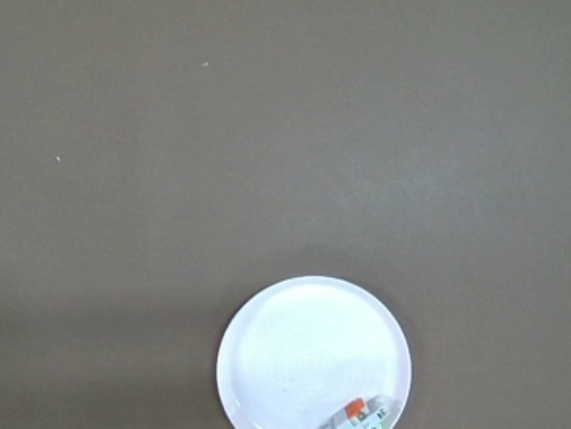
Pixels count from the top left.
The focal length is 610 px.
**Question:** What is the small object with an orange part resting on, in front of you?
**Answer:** a round plate

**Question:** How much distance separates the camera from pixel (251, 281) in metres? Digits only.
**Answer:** 0.587

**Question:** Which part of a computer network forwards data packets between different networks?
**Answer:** a router

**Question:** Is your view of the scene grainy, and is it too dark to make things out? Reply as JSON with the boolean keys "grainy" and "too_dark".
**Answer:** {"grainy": true, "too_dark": false}

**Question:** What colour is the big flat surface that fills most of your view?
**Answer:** greyish brown

